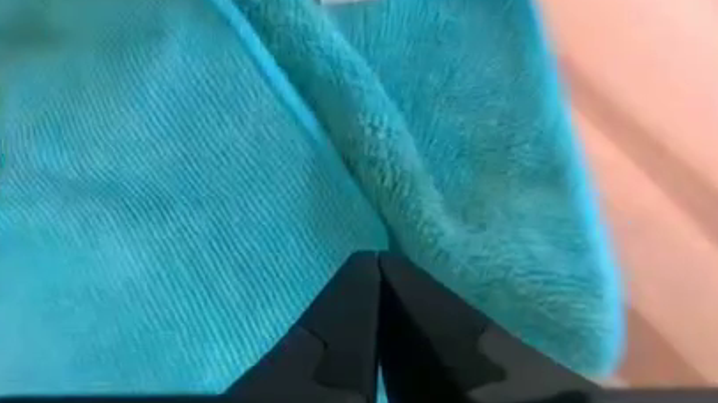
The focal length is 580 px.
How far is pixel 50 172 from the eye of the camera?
17.8 centimetres

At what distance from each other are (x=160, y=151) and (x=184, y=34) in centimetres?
3.8

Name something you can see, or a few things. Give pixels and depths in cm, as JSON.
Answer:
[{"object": "towel", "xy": [391, 218], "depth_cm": 15.9}]

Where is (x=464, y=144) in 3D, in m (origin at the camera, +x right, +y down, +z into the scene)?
(0.030, -0.017, 0.167)

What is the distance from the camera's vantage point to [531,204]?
0.159 meters

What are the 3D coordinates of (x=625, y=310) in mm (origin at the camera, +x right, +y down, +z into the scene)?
(70, 29, 157)

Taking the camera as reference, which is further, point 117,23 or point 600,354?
point 117,23

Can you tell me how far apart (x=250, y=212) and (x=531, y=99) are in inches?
3.44

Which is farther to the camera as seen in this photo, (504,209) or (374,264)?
(504,209)

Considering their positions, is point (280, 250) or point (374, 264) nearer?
point (374, 264)

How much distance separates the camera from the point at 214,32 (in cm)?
17.4

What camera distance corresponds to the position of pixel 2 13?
193 millimetres

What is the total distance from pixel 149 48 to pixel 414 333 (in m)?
0.142

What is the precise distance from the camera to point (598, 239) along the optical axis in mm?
153

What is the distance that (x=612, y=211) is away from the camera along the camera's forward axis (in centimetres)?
16.4

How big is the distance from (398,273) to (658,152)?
0.360ft

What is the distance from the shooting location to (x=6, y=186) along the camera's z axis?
18.1 centimetres

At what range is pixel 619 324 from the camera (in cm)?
15.7
